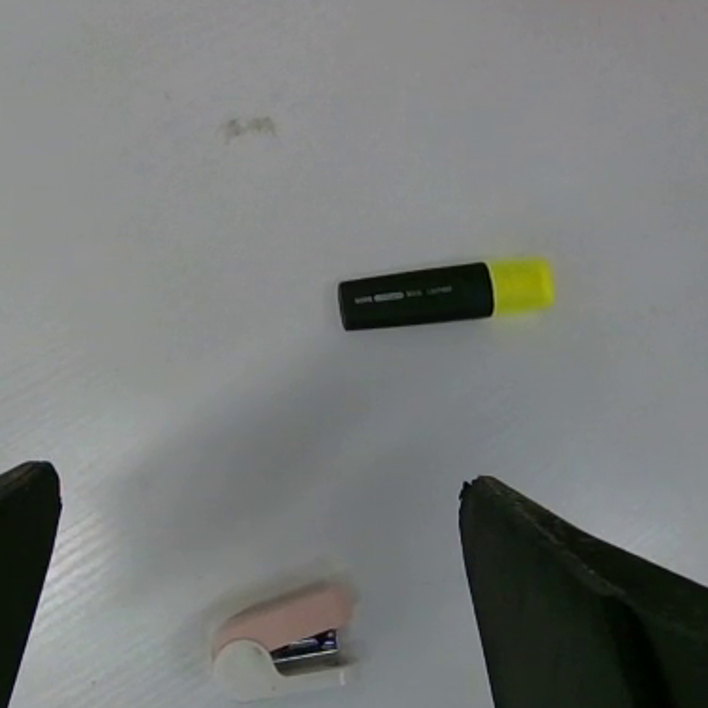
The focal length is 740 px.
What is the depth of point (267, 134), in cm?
36.6
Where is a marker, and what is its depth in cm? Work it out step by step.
Pixel: (508, 284)
Endpoints: (341, 309), (553, 280)
Span in pixels = √((553 − 341)² + (309 − 280)²) = 214 px
Real span ≈ 10.6 cm
Distance = focal length × real span ÷ span in pixels = 740 × 10.6 ÷ 214 = 36.7 cm
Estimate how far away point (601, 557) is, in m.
0.097
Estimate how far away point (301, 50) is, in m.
0.374
